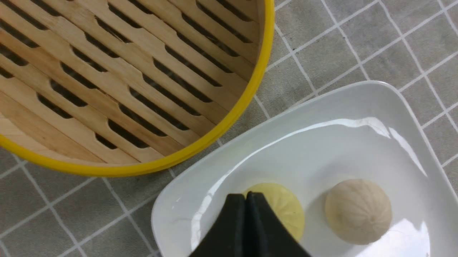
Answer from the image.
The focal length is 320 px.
Teleop here, how wide is the off-white bun at pixel (358, 204) so I can set the jaws? 5.3 cm
How far away does the white plate sit from the point where this was shot? 28.5 cm
For this image, determine the depth of the off-white bun at pixel (358, 204). 24.8 cm
